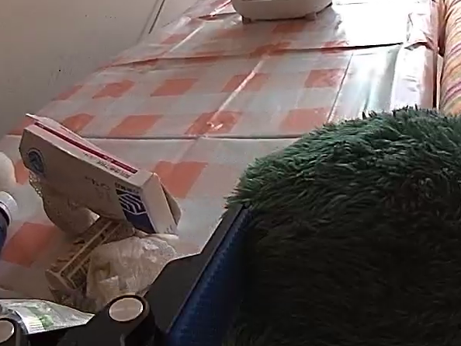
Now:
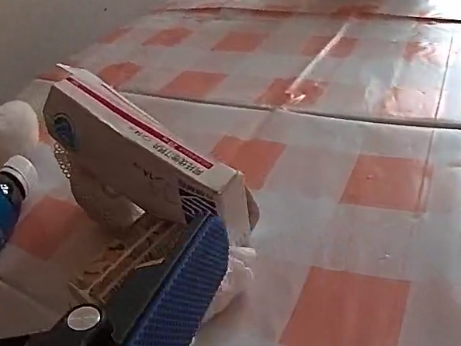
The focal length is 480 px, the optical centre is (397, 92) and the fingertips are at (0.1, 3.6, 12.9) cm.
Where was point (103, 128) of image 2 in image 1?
[61, 154]
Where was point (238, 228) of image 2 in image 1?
[164, 222]
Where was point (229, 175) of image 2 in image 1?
[148, 175]
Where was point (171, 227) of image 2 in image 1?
[117, 224]
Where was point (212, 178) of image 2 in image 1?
[137, 178]
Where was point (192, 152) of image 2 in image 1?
[123, 164]
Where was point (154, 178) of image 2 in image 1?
[99, 185]
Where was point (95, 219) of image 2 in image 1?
[64, 229]
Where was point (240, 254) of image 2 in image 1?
[166, 238]
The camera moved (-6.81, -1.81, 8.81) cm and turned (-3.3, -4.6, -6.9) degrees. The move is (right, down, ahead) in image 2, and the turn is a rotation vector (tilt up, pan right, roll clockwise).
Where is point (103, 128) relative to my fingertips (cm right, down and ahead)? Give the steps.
In image 1: (61, 154)
Lens distortion: noticeable, but triangulation still works here
Without the rotation = (61, 154) rotated by (3.3, 4.6, 6.9) degrees = (113, 87)
Parallax in y = 87 - 128 = -41 px
Pixels from centre = 87 - 92 = -5 px
Depth = (focal length · move down - pixels from centre · move ahead) / parallax = (480 · (-1.81) - (-5) · 8.81) / (-41) = (-868.8 - (-44.05)) / (-41) = -824.75 / (-41) = 20.1 cm
Right of the camera ≈ -14.3 cm
Down from the camera ≈ 1.7 cm
From the fingertips = (right, down, depth) - fingertips = (-14.3, 1.7, 20.1) - (0.1, 3.6, 12.9) = (-14.4, -1.9, 7.2) cm
Would the fingertips close on that exact spot? no
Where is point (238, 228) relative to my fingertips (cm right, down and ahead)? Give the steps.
In image 1: (164, 222)
Lens distortion: noticeable, but triangulation still works here
Without the rotation = (164, 222) rotated by (3.3, 4.6, 6.9) degrees = (201, 164)
Parallax in y = 164 - 228 = -64 px
Pixels from centre = 164 - 92 = 72 px
Depth = (focal length · move down - pixels from centre · move ahead) / parallax = (480 · (-1.81) - 72 · 8.81) / (-64) = (-868.8 - 634.32) / (-64) = -1503.12 / (-64) = 23.5 cm
Right of the camera ≈ -8.3 cm
Down from the camera ≈ 7.1 cm
From the fingertips = (right, down, depth) - fingertips = (-8.3, 7.1, 23.5) - (0.1, 3.6, 12.9) = (-8.4, 3.5, 10.6) cm
Would the fingertips close on that exact spot? no
